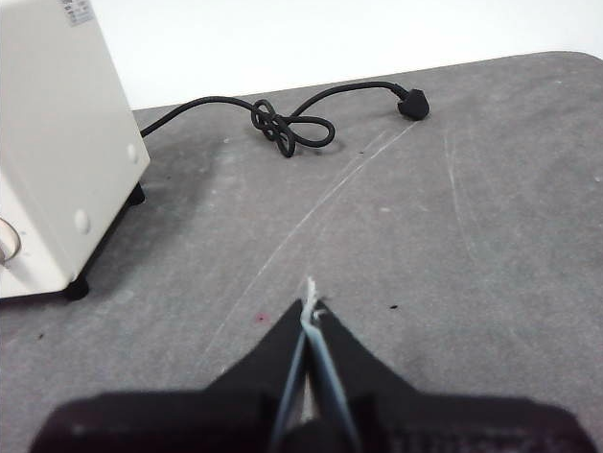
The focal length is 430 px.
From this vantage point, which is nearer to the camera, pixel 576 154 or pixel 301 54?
pixel 576 154

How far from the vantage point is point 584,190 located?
0.362 metres

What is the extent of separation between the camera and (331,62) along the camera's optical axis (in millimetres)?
715

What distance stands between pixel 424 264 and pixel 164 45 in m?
0.591

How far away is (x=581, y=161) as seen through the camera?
1.317ft

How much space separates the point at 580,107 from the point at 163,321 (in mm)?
512

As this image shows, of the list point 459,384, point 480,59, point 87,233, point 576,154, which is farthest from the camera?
point 480,59

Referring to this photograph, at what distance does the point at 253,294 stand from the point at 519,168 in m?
0.278

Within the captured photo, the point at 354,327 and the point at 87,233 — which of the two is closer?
the point at 354,327

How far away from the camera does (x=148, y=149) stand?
58.8 cm

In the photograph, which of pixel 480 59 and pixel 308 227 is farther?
pixel 480 59

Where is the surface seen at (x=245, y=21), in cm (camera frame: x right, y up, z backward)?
(-8.7, 32.0, -67.9)

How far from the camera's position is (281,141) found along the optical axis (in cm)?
51.6

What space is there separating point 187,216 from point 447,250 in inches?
9.56

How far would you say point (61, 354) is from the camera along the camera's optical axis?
0.956ft

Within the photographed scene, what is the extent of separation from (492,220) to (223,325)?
225mm

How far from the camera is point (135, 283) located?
0.344 meters

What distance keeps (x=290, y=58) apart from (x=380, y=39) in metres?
0.146

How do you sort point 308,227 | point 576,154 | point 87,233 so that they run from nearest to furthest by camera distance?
point 87,233 < point 308,227 < point 576,154

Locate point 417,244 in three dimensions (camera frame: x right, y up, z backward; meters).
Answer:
(0.090, -0.014, -0.334)

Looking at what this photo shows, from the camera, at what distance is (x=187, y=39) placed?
697mm

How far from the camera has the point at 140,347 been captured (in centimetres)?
28.6

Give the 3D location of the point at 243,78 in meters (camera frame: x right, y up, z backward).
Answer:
(-0.099, 0.250, -0.733)
